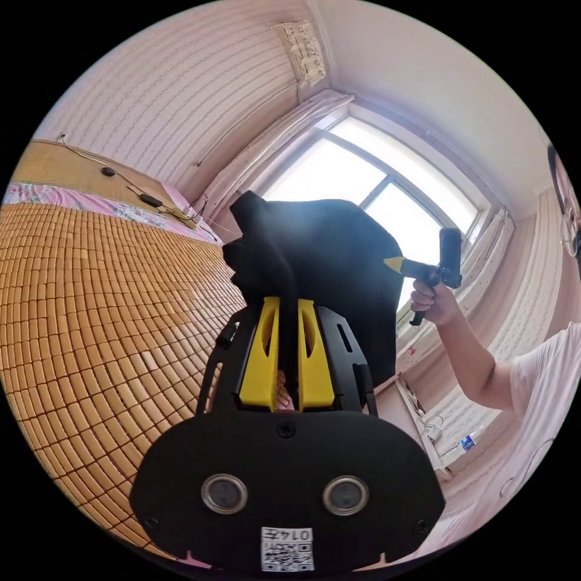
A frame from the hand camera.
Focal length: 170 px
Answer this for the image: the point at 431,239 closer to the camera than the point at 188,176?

nope

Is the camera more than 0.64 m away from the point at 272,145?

yep

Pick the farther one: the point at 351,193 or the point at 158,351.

the point at 351,193

